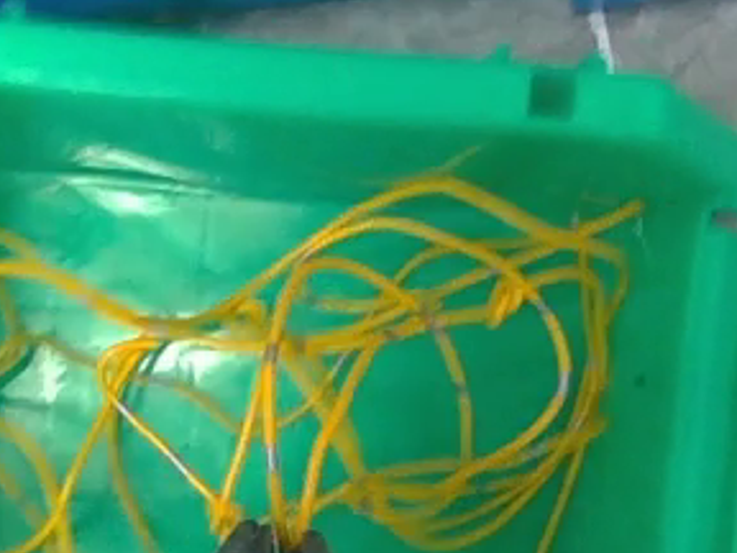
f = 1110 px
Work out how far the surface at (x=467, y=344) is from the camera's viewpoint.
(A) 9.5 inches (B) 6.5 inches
(A) 9.5 inches
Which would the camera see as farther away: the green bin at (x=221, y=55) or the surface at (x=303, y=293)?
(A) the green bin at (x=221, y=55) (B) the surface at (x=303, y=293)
(B) the surface at (x=303, y=293)
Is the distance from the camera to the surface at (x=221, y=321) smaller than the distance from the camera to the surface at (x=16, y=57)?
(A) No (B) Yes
(A) No
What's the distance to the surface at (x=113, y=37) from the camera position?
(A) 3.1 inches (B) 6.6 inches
(B) 6.6 inches
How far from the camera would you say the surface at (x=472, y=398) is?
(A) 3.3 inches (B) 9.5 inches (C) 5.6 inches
(B) 9.5 inches
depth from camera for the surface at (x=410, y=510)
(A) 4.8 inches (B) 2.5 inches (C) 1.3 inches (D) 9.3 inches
(D) 9.3 inches
